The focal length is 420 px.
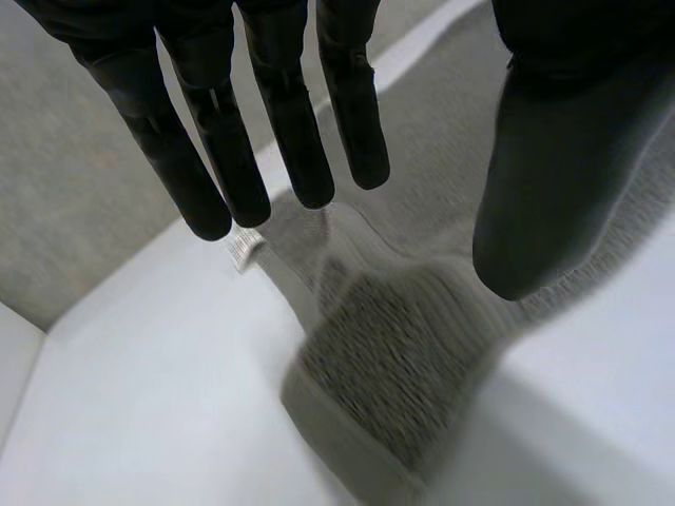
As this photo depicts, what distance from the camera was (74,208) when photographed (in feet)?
2.101

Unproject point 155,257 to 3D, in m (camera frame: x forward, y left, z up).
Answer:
(0.647, 0.287, -0.002)

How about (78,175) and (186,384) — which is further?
(78,175)

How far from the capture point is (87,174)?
2.084 ft

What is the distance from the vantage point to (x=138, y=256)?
0.675 meters

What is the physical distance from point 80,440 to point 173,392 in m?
0.115

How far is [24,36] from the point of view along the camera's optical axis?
0.559 meters

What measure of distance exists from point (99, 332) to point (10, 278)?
199 millimetres

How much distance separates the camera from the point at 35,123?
59.0 cm

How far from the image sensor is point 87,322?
603mm

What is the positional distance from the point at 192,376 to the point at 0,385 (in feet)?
0.959

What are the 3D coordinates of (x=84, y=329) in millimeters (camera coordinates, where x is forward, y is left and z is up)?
(591, 365, -105)

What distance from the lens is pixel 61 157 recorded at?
2.017 ft

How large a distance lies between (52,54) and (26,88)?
0.059 meters

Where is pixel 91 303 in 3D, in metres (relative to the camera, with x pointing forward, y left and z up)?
(0.641, 0.385, -0.073)

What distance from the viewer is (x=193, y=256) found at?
1.978 ft

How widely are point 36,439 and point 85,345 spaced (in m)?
0.127

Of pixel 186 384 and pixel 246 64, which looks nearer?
pixel 186 384

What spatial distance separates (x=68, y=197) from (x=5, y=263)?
13.4 centimetres

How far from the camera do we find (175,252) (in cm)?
63.3
